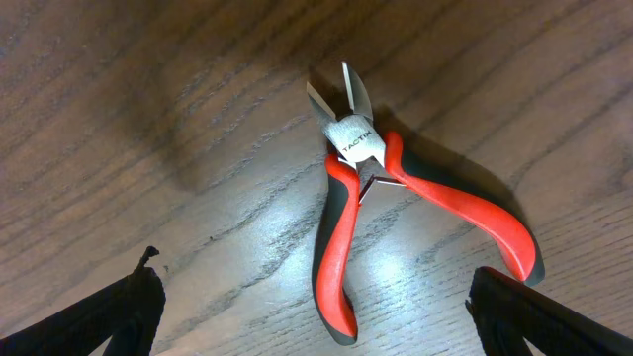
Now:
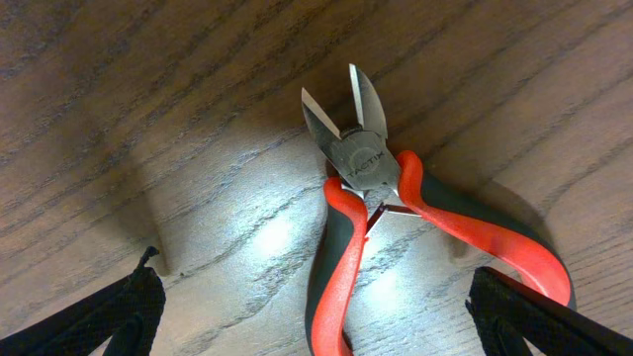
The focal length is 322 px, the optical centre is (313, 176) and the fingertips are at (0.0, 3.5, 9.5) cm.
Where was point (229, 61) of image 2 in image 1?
[251, 64]
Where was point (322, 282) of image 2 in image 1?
[324, 245]
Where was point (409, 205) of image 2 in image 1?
[393, 174]
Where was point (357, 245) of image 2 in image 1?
[352, 209]
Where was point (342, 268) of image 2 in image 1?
[340, 230]
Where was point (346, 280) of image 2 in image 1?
[344, 242]
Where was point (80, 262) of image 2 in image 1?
[132, 226]
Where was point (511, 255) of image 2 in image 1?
[486, 222]
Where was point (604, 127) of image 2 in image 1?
[557, 112]
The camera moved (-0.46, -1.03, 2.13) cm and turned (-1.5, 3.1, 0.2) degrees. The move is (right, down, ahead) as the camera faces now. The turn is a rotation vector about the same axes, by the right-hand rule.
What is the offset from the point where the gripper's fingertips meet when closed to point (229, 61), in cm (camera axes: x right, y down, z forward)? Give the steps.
Same point in image 1: (251, 64)
Lens distortion: small
Corrected for the turn = (251, 64) rotated by (1.5, -3.1, -0.2) degrees = (232, 53)
Disparity in y = 53 - 61 = -8 px, too small to triangulate
Depth by eye: about 7.5 cm
Right of the camera = (x - centre x) * depth / focal length = (229 - 313) * 7.5 / 322 = -2.0 cm
Down from the camera = (y - centre y) * depth / focal length = (61 - 176) * 7.5 / 322 = -2.7 cm
From the fingertips = (right, down, depth) - fingertips = (-2.0, -2.7, 7.5) - (0.0, 3.5, 9.5) = (-2.0, -6.2, -2.0) cm
If I closed now, would that point be between the fingertips? no
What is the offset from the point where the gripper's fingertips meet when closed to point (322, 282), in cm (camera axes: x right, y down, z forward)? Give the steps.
Same point in image 1: (324, 245)
Lens distortion: small
Corrected for the turn = (324, 245) rotated by (1.5, -3.1, -0.2) degrees = (307, 236)
Disparity in y = 236 - 282 = -46 px
Pixels from centre = 236 - 176 = 60 px
Depth = (focal length * move down - pixels from centre * move ahead) / disparity = (322 * (-1.03) - 60 * 2.13) / (-46) = (-331.66 - 127.8) / (-46) = -459.46 / (-46) = 10.0 cm
Right of the camera = (x - centre x) * depth / focal length = (322 - 313) * 10.0 / 322 = 0.3 cm
Down from the camera = (y - centre y) * depth / focal length = (282 - 176) * 10.0 / 322 = 3.3 cm
From the fingertips = (right, down, depth) - fingertips = (0.3, 3.3, 10.0) - (0.0, 3.5, 9.5) = (0.3, -0.2, 0.5) cm
If I closed now, would that point be between the fingertips? maybe
